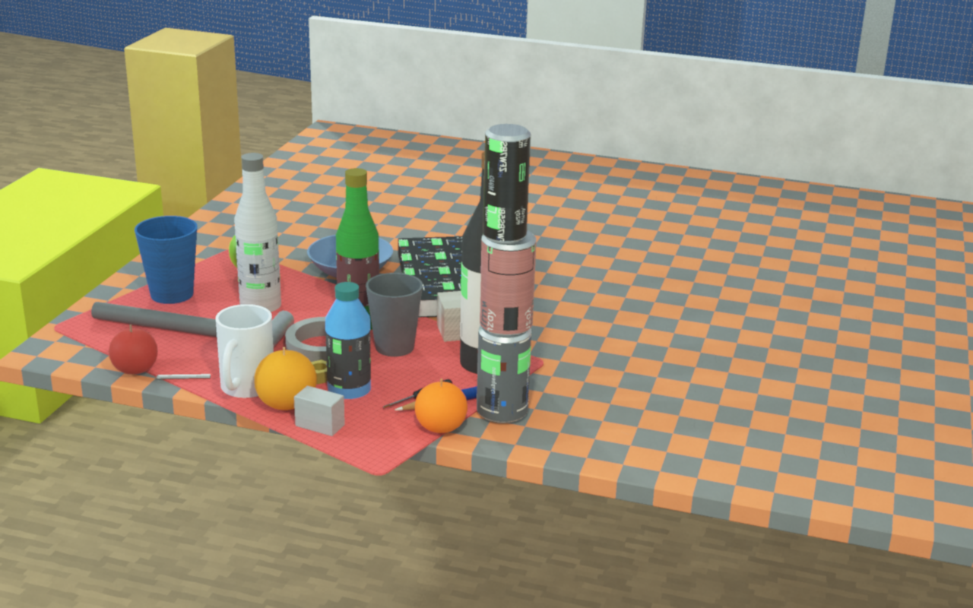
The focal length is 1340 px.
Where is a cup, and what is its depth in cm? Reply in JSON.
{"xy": [168, 257], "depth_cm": 191.8}
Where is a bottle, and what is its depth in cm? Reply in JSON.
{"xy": [257, 239], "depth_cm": 188.9}
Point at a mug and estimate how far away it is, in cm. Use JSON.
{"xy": [242, 346], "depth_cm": 169.5}
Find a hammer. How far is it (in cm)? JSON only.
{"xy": [177, 320], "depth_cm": 187.0}
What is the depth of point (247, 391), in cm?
172.4
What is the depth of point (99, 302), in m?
1.909
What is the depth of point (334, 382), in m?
1.725
